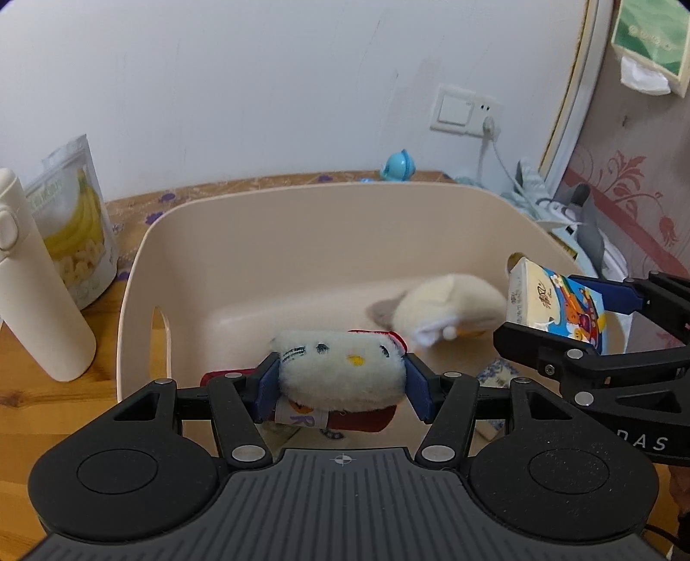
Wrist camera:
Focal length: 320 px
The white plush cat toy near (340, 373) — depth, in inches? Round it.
5 inches
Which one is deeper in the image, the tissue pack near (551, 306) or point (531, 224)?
point (531, 224)
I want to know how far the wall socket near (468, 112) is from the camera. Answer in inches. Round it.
20 inches
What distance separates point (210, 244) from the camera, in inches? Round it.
9 inches
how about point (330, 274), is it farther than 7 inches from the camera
yes
